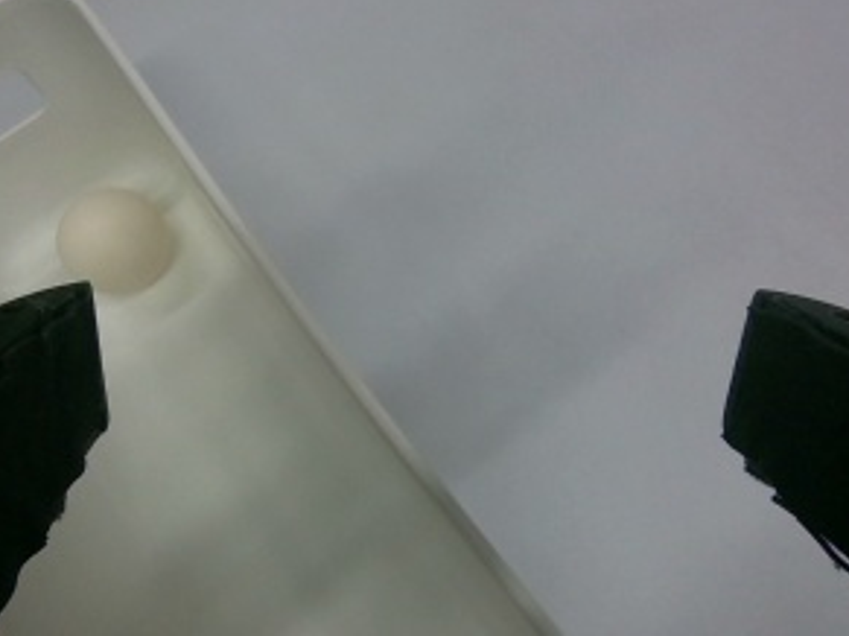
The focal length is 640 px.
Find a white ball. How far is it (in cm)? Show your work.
Location: (112, 234)
Opposite edges: (76, 203), (154, 281)
Apparent size = sqrt((154 - 76)^2 + (281 - 203)^2) = 110 px
Actual size ≈ 4.1 cm
Depth = focal length * actual size / apparent size = 640 * 4.1 / 110 = 23.9 cm
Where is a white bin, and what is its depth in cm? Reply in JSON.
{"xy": [258, 523], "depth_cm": 22.1}
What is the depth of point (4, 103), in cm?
28.8
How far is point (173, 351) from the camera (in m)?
0.244
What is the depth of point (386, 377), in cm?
23.3
